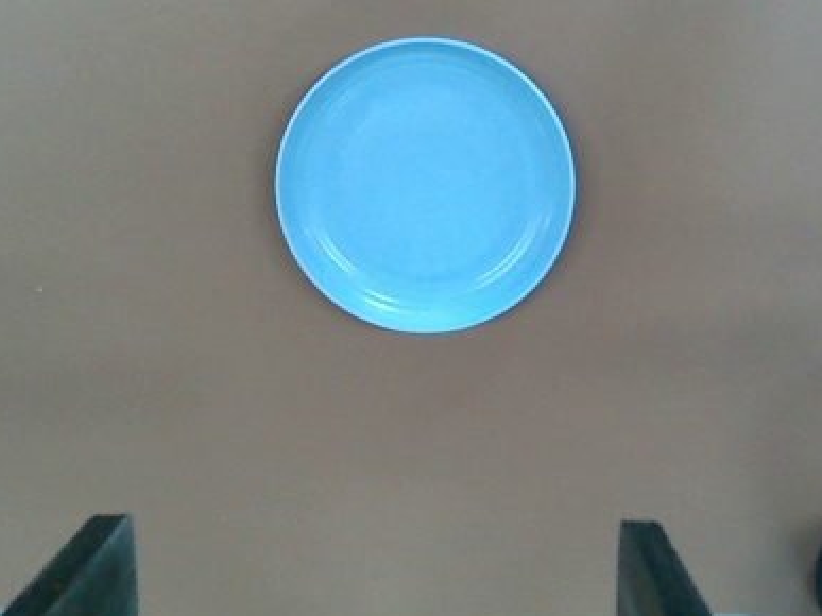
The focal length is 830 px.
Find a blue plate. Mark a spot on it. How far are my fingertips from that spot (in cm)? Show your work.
Where the fingertips would meet: at (384, 540), depth ≈ 16.4 cm
Blue plate: at (425, 168), depth ≈ 56.2 cm
Forward = object depth - fingertip depth = 56.2 - 16.4 = 39.8 cm
Right of the fingertips ≈ 0.2 cm
Down from the fingertips ≈ -10.9 cm
Distance = √(forward² + right² + down²) = √(39.8² + 0.2² + (-10.9)²) = 41.3 cm
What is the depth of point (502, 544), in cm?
63.7
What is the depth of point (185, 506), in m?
0.63
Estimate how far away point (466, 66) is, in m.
0.54
